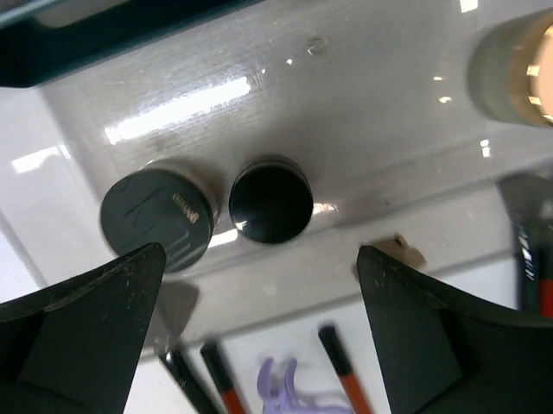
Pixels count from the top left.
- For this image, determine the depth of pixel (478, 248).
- It's about 225 millimeters away.
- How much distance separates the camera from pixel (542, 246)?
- Pixel (542, 246) sits about 218 millimeters away.
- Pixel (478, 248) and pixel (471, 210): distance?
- Roughly 29 millimeters.
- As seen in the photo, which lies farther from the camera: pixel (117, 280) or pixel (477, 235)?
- Pixel (477, 235) is further away.
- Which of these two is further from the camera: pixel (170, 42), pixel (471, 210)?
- Farther: pixel (471, 210)
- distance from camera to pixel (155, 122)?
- 199 millimeters.
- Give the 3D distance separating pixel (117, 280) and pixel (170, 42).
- Just about 140 millimeters.
